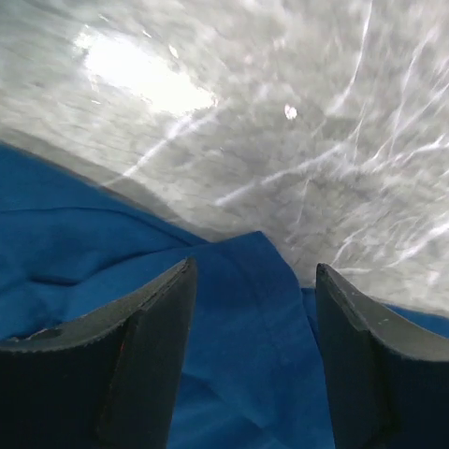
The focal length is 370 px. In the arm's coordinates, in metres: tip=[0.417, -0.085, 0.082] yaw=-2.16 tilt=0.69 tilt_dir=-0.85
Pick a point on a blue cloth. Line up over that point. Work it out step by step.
Blue cloth: pixel (60, 248)
Where the gripper would land: (237, 234)
Offset right in the picture ≈ -0.089 m
Offset up in the picture ≈ 0.000 m
Picture right, in the arm's axes = (cos(yaw), sin(yaw)) = (cos(-2.16), sin(-2.16)) = (-0.556, -0.831)
Picture up, in the arm's axes = (-sin(yaw), cos(yaw)) = (0.831, -0.556)
Move = offset right × picture right + offset up × picture up = -0.089 × (-0.556, -0.831) + 0.000 × (0.831, -0.556) = (0.049, 0.074) m
Target = tip + move = (0.417, -0.085) + (0.049, 0.074) = (0.466, -0.011) m
Length of the move = √(0.049² + 0.074²) = 0.089 m
Lined up before moving (within 0.02 m)? 0.089 ≥ 0.02, so no
